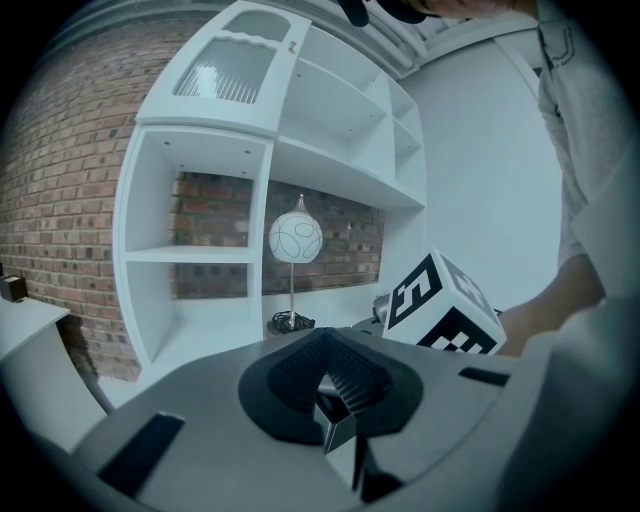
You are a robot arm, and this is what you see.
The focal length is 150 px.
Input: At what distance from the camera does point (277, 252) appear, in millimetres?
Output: roughly 336 millimetres
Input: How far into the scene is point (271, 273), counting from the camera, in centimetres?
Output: roughly 60.5 centimetres
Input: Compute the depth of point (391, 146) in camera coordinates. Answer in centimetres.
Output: roughly 46.7 centimetres
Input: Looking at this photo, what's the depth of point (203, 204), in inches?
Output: roughly 17.6 inches
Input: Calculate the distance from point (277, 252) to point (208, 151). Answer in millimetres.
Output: roughly 291 millimetres
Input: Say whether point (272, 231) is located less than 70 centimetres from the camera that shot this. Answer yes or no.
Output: yes
